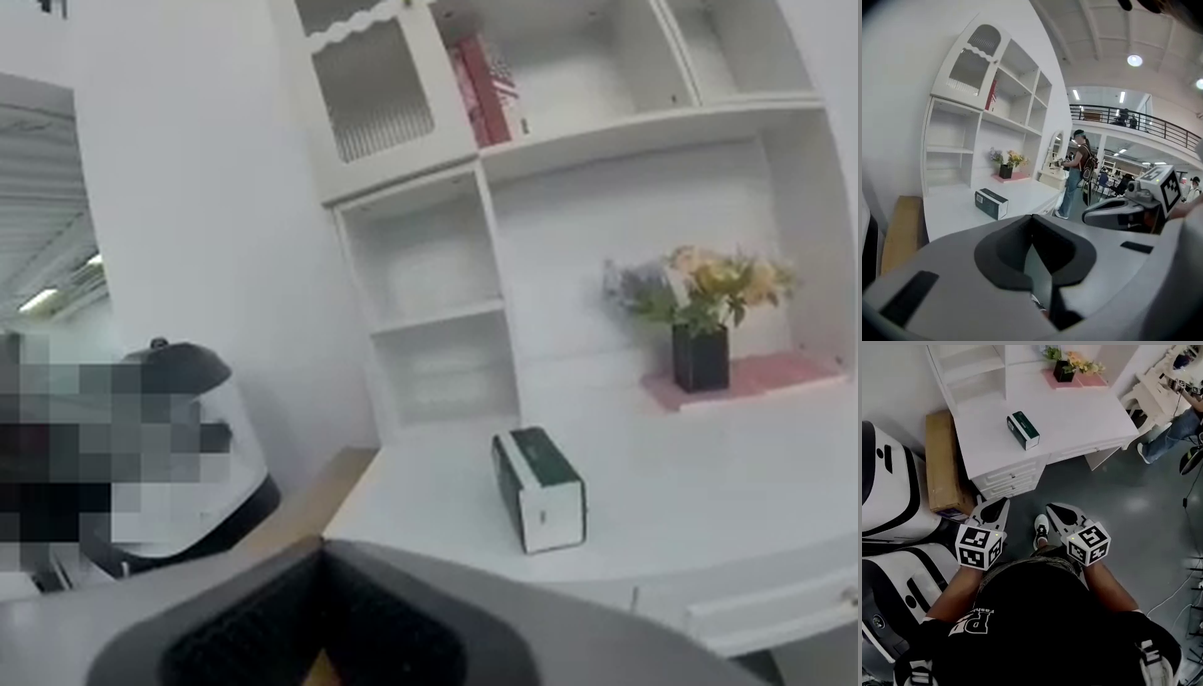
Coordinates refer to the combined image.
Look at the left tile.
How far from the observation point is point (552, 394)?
89.5 centimetres

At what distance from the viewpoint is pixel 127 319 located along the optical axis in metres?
1.172

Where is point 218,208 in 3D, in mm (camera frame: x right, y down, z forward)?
(-621, -422, 988)

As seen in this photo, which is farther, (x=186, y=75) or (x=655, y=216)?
(x=186, y=75)

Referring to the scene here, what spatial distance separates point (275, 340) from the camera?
3.404 ft

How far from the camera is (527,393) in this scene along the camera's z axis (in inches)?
27.67

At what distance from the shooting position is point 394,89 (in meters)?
0.613

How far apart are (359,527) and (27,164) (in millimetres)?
2983

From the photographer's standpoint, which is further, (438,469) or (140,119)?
(140,119)

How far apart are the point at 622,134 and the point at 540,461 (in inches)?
23.18

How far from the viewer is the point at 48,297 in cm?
331.1

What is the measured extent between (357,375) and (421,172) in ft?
1.844

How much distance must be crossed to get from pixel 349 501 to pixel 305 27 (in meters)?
0.907

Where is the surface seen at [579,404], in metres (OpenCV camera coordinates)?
(0.327, 0.129, 0.804)

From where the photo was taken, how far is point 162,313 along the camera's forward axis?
3.668ft

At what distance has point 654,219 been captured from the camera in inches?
31.91

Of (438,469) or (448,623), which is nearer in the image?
(448,623)

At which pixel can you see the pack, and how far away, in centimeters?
(543,491), 39.0 centimeters
